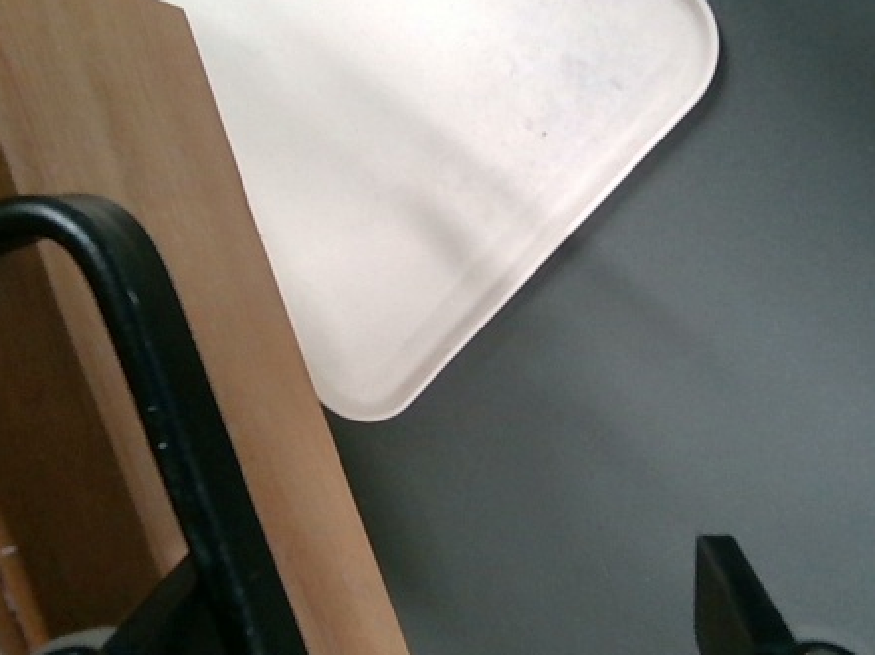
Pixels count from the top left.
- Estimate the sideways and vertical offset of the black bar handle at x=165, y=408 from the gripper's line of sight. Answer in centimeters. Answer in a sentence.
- The move is 4.5 centimeters to the left and 3.8 centimeters up.
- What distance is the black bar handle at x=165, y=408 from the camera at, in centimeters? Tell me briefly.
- Somewhere near 12.1 centimeters.
